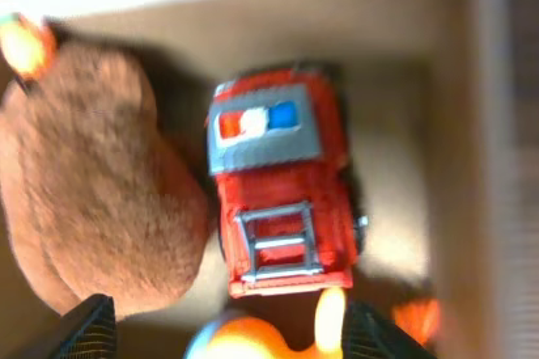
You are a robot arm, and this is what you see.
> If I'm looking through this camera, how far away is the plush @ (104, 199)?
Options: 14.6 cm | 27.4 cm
14.6 cm
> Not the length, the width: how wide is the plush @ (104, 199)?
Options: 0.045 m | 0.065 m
0.065 m
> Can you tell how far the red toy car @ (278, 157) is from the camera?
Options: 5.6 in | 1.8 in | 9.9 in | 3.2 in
5.6 in
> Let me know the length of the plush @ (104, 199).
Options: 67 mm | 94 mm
94 mm
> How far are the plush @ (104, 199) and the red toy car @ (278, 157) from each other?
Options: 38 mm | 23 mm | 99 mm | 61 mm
61 mm
